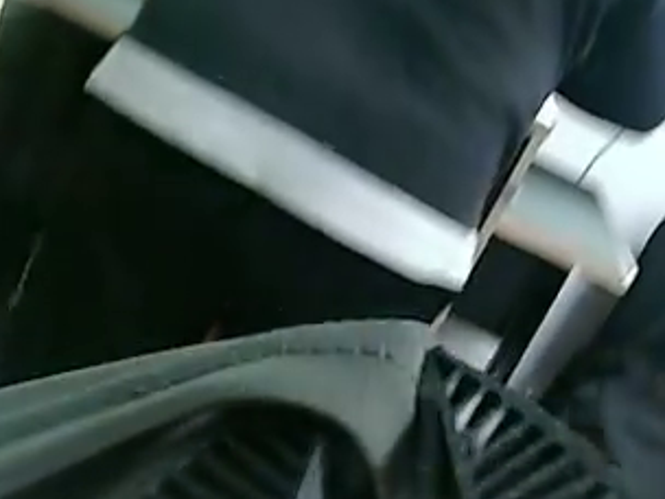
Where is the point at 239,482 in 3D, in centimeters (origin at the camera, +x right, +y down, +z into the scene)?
(-0.9, 2.4, 10.3)

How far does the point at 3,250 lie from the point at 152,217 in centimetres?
125.8

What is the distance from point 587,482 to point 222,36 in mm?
814

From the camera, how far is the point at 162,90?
2.942 ft

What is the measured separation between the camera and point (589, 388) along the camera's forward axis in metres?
1.942

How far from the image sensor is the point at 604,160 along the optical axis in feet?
7.516

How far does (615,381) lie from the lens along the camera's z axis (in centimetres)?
192.0

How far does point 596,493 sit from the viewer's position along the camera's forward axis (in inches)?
3.86

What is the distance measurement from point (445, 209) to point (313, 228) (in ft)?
0.400

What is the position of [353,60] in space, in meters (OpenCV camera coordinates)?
(0.018, -0.167, 0.868)

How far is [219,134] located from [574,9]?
340 mm

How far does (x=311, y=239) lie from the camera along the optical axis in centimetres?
91.1

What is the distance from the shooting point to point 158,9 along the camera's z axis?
90.4 centimetres

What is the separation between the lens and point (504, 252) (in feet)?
6.799

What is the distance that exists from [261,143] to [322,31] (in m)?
0.112

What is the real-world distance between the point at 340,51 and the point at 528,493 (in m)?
0.794

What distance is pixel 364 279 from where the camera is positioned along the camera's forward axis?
3.028 ft

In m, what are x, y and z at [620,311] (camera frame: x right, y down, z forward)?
(0.613, 0.134, 2.056)
